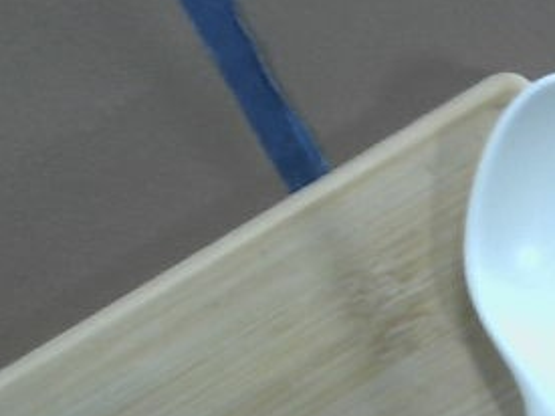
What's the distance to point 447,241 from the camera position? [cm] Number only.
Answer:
16.6
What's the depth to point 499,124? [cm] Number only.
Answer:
15.4
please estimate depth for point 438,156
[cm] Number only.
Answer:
16.5
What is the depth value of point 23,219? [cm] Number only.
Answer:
19.3
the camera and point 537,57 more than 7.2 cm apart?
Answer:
yes
